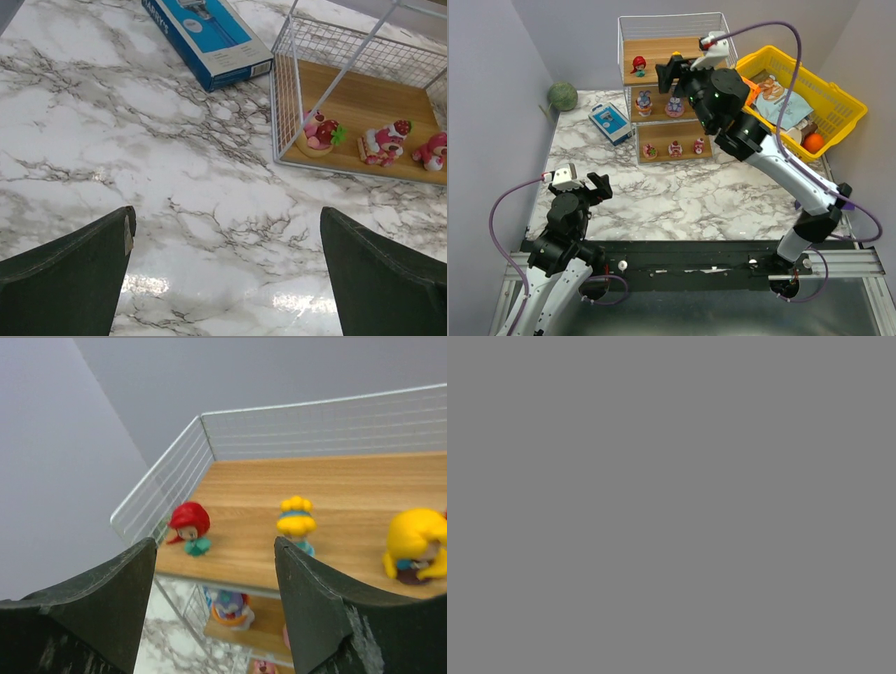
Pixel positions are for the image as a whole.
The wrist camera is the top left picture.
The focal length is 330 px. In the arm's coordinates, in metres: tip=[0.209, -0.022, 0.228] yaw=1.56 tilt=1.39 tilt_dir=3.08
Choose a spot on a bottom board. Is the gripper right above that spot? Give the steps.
Bottom board: at (365, 102)
Where the gripper would land: (172, 295)
Offset right in the image ≈ 0.272 m
Offset up in the image ≈ 0.299 m
Image right, in the arm's axes = (cos(yaw), sin(yaw)) = (cos(1.56), sin(1.56)) = (0.011, 1.000)
Image up, in the arm's axes = (-sin(yaw), cos(yaw)) = (-1.000, 0.011)
Move = offset right · image right + offset up · image up = 0.272 · (0.011, 1.000) + 0.299 · (-1.000, 0.011) = (-0.296, 0.275) m
Target = tip + move = (0.209, -0.022) + (-0.296, 0.275) = (-0.087, 0.253) m
Distance to move = √((-0.296)² + 0.275²) = 0.404 m
Lined up (within 0.02 m)? 0.404 ≥ 0.02, so no
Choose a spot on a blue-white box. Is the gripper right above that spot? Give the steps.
Blue-white box: at (204, 28)
Where the gripper would land: (172, 295)
Offset right in the image ≈ 0.006 m
Offset up in the image ≈ 0.359 m
Image right, in the arm's axes = (cos(yaw), sin(yaw)) = (cos(1.56), sin(1.56)) = (0.011, 1.000)
Image up, in the arm's axes = (-sin(yaw), cos(yaw)) = (-1.000, 0.011)
Move = offset right · image right + offset up · image up = 0.006 · (0.011, 1.000) + 0.359 · (-1.000, 0.011) = (-0.359, 0.010) m
Target = tip + move = (0.209, -0.022) + (-0.359, 0.010) = (-0.150, -0.012) m
Distance to move = √((-0.359)² + 0.010²) = 0.359 m
Lined up (within 0.02 m)? 0.359 ≥ 0.02, so no
